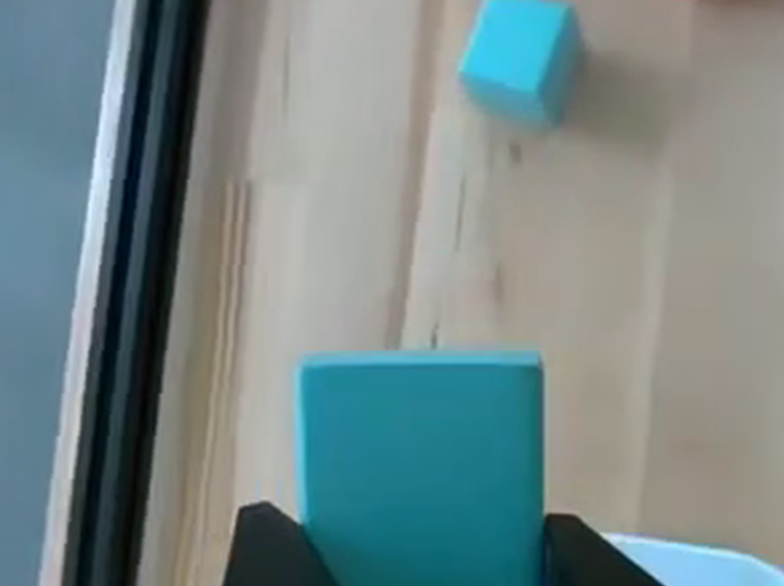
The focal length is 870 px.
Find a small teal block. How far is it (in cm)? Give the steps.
Pixel: (520, 60)
Endpoints: (469, 37), (573, 72)
Size in pixels = √((573 - 469)² + (72 - 37)²) = 110 px
Real size ≈ 3.5 cm
Depth = focal length · real size / size in pixels = 870 · 3.5 / 110 = 27.7 cm
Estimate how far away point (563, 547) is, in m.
0.094
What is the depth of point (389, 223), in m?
0.307
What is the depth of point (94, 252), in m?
0.330
